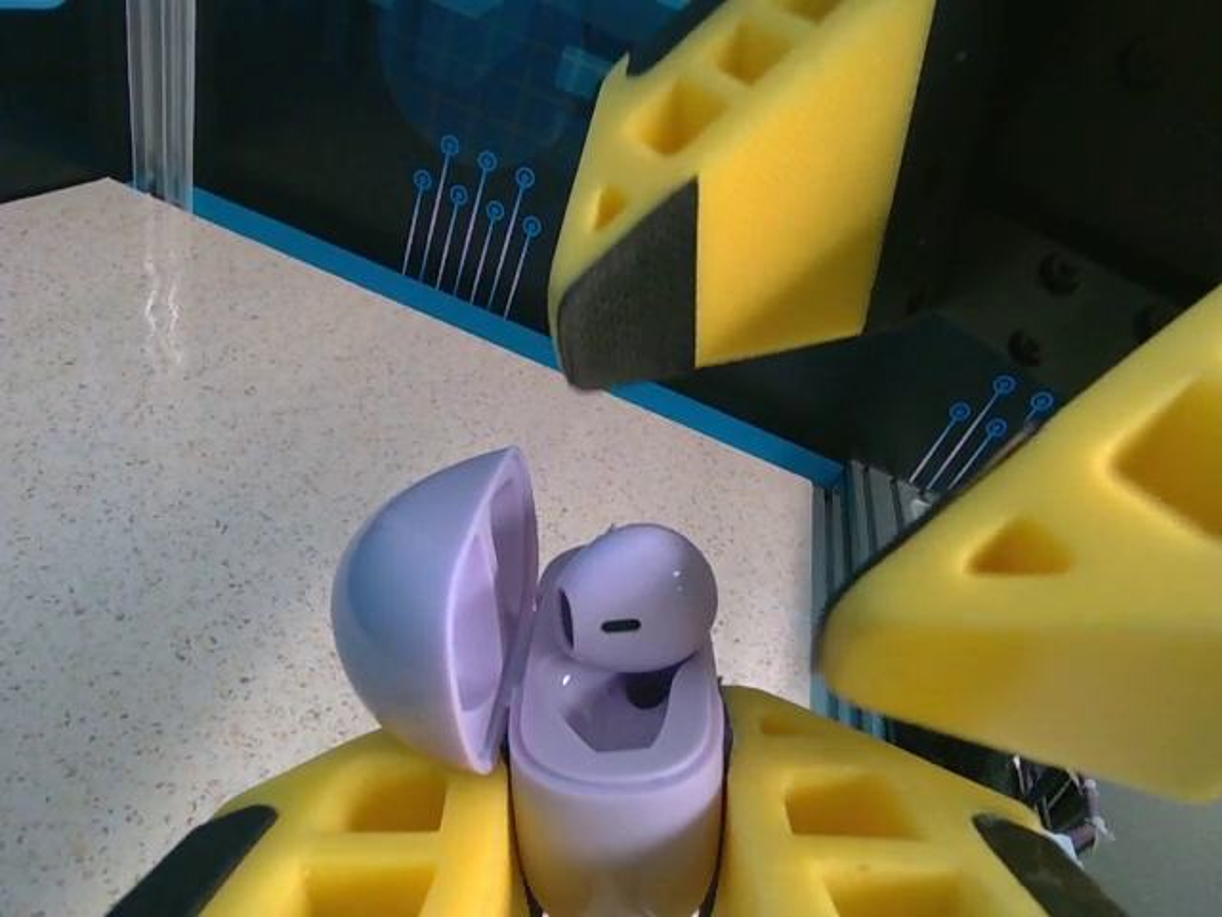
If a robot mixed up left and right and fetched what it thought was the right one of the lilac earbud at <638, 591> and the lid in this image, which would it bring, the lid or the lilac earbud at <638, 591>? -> The lid
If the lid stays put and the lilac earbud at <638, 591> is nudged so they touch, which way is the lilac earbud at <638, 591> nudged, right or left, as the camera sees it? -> Left
